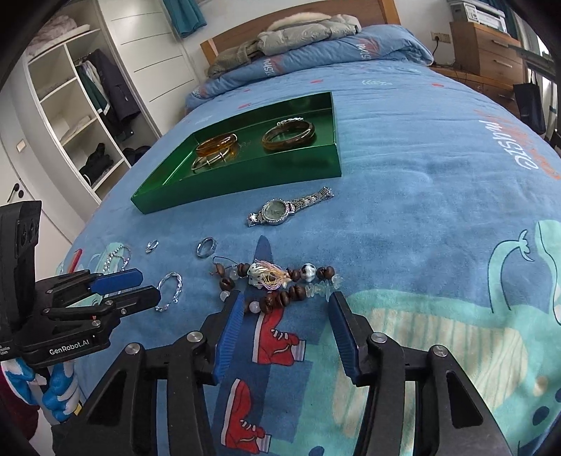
Input: Range to the spot at pixel (380, 324)?
Output: about 10 centimetres
Input: If I drew a straight line from the spot at pixel (285, 296) to the spot at pixel (212, 134), how long would it be?
Output: about 39 centimetres
Input: Camera distance of the spot at pixel (448, 266)?
Output: about 11 centimetres
Input: What is the depth value of the spot at pixel (315, 164)?
Output: about 18 centimetres
Input: The spot at pixel (440, 294) — depth?
Output: about 10 centimetres
Input: Determine whether the spot at pixel (212, 134) is positioned at a distance of less than 20 centimetres from the camera. Yes or no?
Output: no
Input: Depth estimate for the spot at pixel (228, 409), please.
Output: about 10 centimetres
Input: Depth of the spot at pixel (285, 296) from the viewer?
Output: about 13 centimetres
